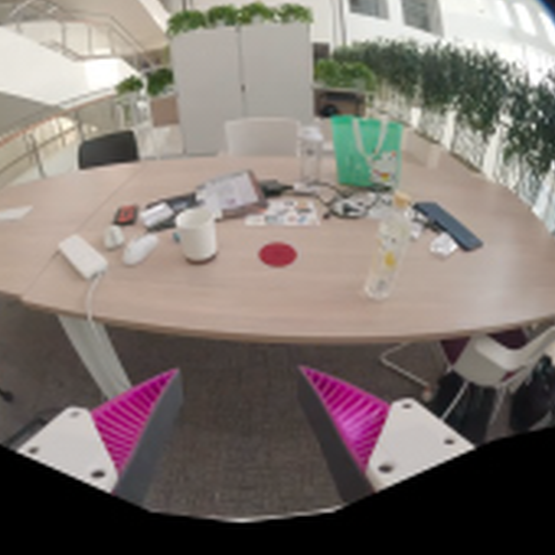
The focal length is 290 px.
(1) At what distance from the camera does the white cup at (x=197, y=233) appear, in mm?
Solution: 595 mm
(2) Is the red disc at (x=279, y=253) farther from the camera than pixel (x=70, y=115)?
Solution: Nope
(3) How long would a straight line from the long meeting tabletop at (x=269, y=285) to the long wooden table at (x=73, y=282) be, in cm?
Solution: 50.5 cm
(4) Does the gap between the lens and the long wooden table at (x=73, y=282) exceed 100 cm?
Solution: Nope
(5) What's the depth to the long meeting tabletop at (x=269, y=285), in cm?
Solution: 61.8 cm
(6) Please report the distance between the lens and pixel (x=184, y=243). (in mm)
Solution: 623 mm
